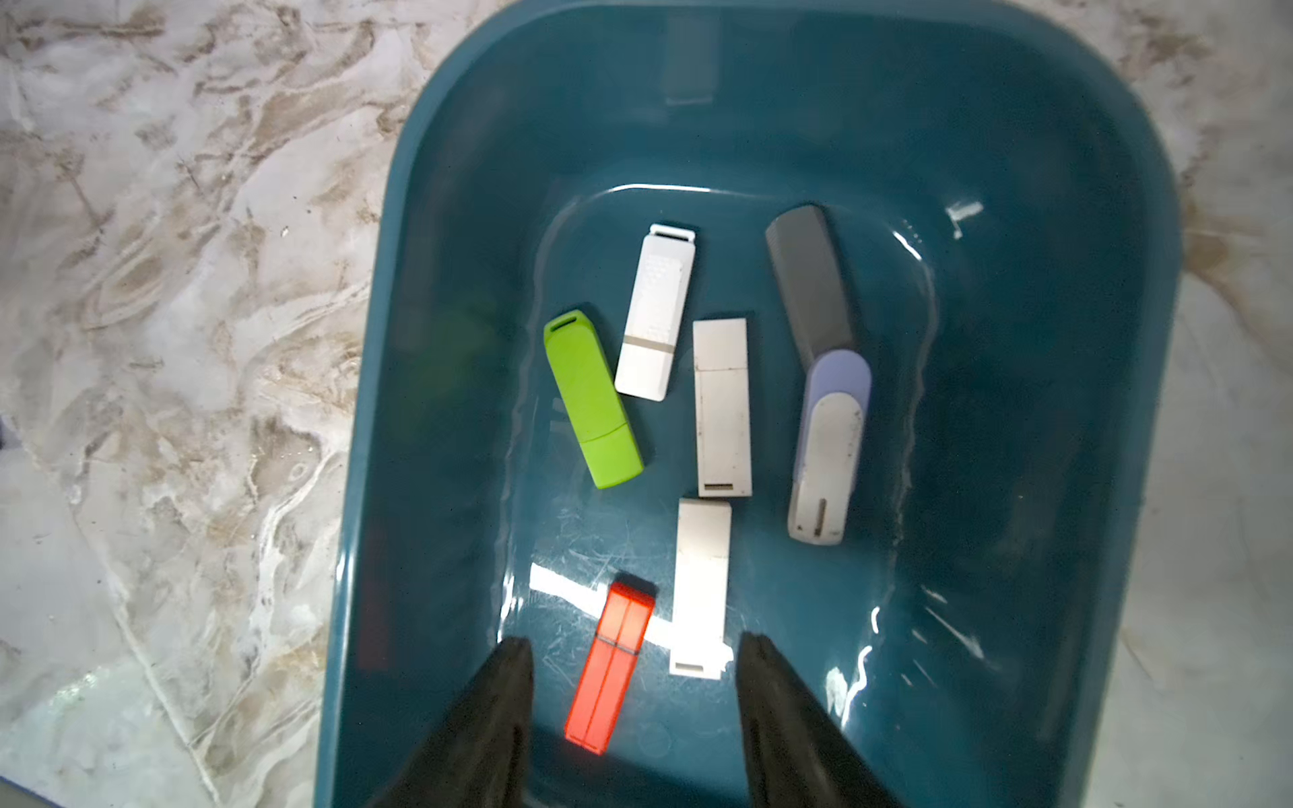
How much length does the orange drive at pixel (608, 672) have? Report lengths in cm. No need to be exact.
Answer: approx. 6 centimetres
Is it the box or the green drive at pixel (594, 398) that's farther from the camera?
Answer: the green drive
